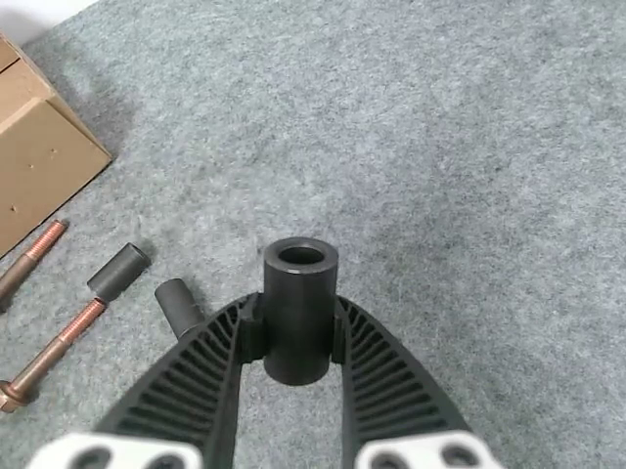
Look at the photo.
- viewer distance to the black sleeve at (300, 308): 12 cm
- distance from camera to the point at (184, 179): 30 cm
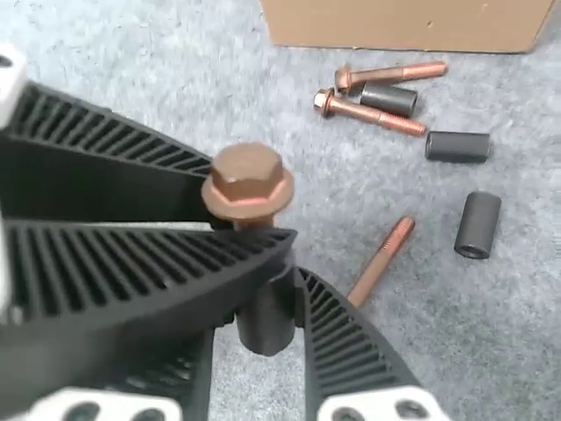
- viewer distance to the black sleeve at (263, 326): 12 cm
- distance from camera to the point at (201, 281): 7 cm
